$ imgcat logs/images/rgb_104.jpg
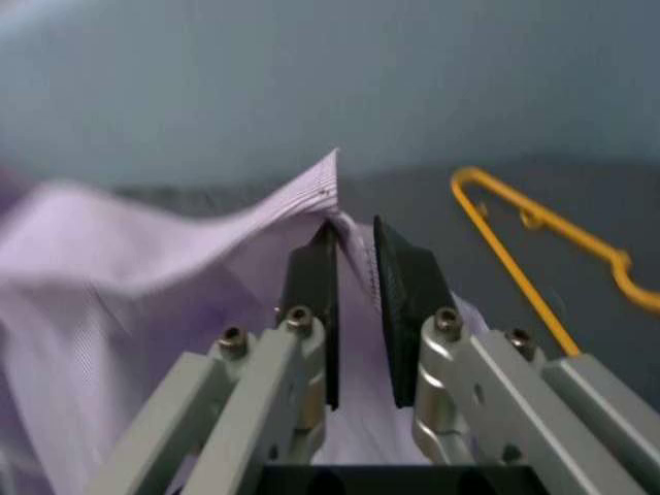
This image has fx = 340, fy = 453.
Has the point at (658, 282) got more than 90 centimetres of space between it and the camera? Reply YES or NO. NO
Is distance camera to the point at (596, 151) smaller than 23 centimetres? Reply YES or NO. NO
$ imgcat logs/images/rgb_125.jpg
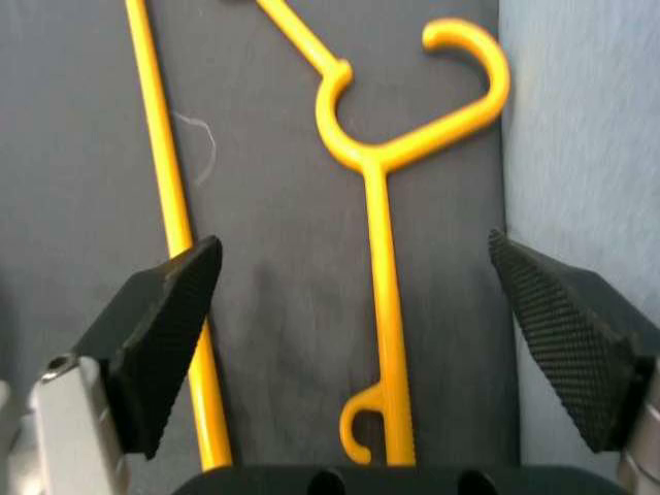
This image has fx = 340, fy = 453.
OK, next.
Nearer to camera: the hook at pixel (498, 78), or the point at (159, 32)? The closer one is the hook at pixel (498, 78).
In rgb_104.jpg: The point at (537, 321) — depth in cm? Looks like 36.8 centimetres.
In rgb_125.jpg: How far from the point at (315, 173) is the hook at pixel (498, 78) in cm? About 10.6 centimetres, straight-line.
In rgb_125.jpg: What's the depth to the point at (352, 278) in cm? About 17.7 centimetres from the camera.
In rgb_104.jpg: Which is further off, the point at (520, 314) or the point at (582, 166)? The point at (582, 166) is the more distant one.
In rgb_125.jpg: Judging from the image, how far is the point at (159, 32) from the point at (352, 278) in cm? Close to 16.7 centimetres.
